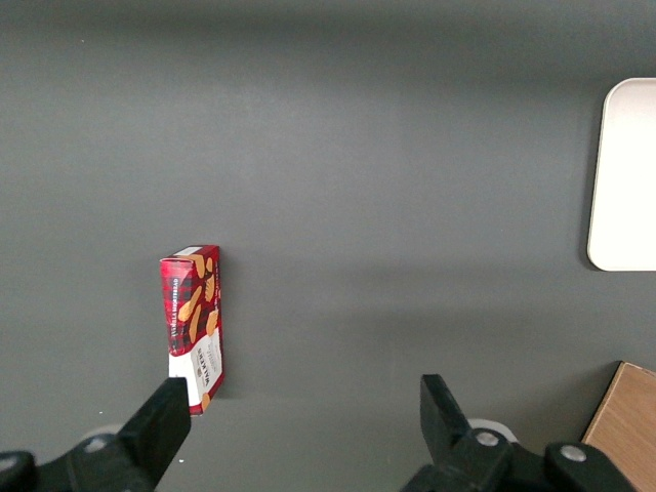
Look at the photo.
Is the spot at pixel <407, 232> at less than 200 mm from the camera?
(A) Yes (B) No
B
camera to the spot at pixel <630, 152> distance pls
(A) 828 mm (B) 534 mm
B
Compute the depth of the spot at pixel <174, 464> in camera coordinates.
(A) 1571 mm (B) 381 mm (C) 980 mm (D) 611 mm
D
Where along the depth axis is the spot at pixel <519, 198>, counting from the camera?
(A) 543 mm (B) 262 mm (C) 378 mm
A
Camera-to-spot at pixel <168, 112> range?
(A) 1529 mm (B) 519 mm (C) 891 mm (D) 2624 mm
B
